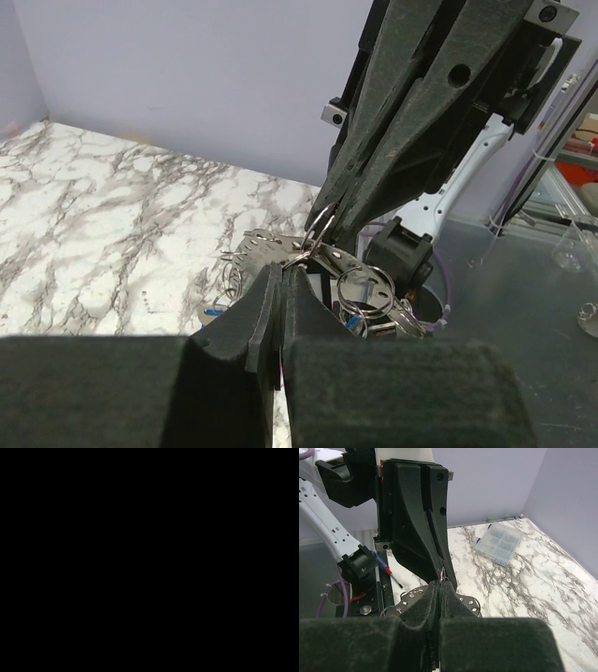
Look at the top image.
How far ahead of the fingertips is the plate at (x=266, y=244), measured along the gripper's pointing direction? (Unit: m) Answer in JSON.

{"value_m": 0.018}

